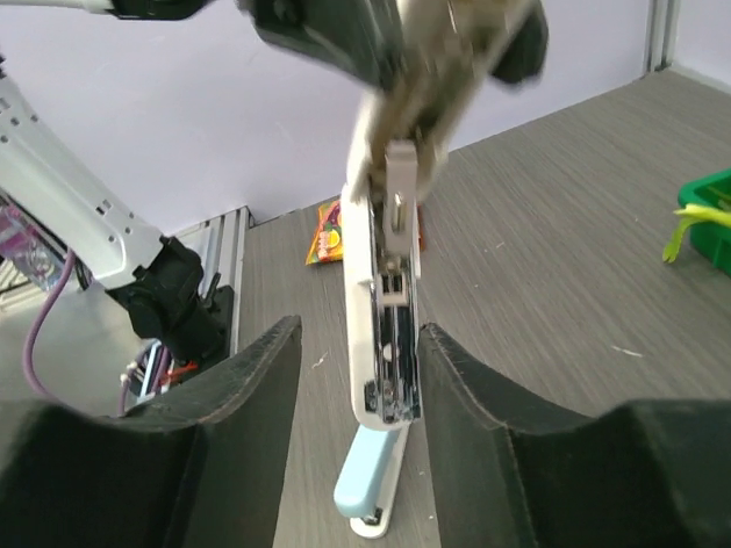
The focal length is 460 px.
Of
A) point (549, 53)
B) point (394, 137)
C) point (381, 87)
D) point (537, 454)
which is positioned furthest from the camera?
point (549, 53)

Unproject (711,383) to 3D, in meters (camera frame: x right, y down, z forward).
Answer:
(0.265, 0.084, 0.344)

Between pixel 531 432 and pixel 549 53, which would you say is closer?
pixel 531 432

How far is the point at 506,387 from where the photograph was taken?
8.9 cm

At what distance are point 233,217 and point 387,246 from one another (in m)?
0.667

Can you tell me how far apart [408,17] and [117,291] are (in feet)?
1.421

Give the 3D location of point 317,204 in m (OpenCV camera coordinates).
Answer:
(-0.075, -0.109, 0.720)

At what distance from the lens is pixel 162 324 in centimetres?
46.9

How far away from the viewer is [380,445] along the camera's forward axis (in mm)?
346

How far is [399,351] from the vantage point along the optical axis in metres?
0.175

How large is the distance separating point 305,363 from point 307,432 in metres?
0.082

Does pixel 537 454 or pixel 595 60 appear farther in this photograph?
pixel 595 60

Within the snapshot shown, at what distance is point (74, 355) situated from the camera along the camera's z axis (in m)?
0.635

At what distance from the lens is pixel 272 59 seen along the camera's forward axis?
65.6cm

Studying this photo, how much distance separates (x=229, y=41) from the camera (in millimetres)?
634

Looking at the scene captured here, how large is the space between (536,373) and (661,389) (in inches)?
3.70

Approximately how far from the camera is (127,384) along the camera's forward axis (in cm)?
54.8

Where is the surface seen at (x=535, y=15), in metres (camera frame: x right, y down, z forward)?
(0.040, -0.062, 0.107)

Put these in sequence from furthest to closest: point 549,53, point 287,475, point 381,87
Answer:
point 549,53, point 287,475, point 381,87

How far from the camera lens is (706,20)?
0.633 m

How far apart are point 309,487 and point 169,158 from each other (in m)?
0.566

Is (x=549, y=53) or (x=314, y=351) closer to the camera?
(x=314, y=351)

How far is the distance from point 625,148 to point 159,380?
0.647 m
